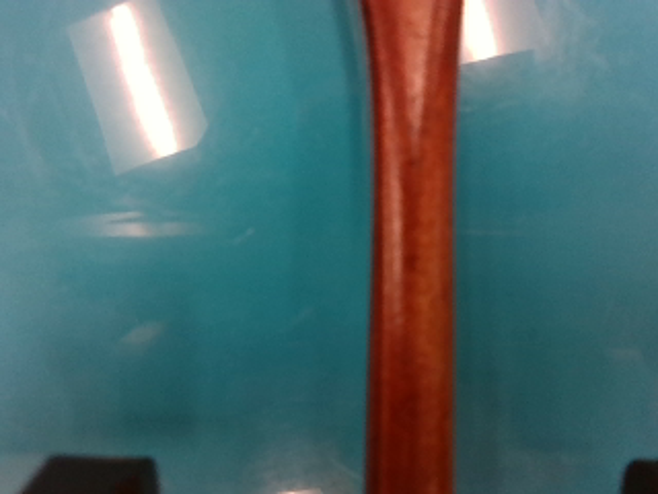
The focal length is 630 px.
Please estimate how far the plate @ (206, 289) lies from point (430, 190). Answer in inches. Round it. Around 1 in.
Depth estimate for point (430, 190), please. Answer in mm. 63 mm.
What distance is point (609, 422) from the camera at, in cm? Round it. Estimated at 7 cm.
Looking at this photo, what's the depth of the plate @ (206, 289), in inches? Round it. That's 3 in.
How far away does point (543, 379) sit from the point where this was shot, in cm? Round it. Maybe 7 cm.
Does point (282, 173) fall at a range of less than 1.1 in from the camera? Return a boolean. false
